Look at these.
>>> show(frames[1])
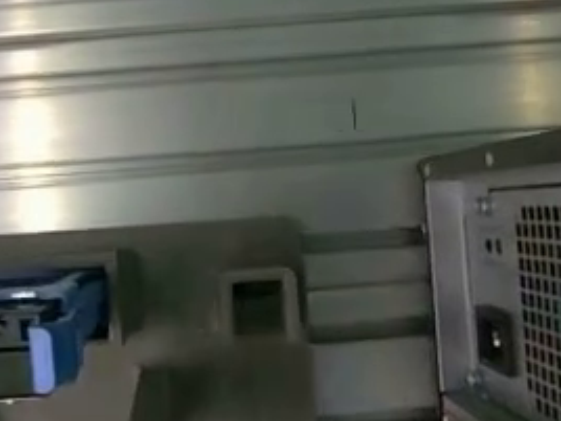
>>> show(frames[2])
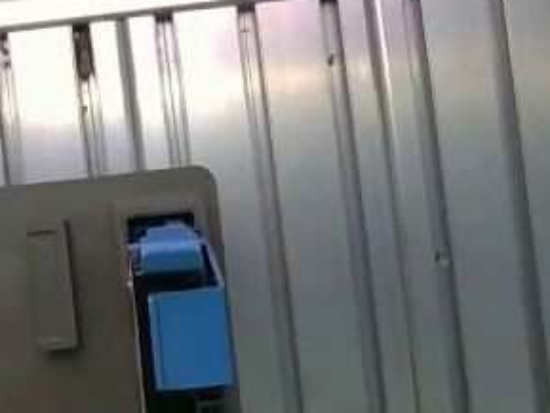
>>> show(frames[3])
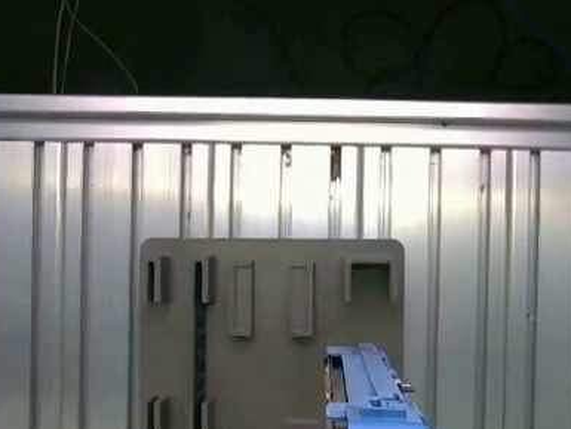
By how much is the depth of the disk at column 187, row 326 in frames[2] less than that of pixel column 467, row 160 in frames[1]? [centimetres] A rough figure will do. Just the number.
11
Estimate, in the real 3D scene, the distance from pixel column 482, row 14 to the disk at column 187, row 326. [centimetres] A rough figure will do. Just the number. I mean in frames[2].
25
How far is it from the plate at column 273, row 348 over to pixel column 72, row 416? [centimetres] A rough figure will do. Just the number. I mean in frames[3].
17
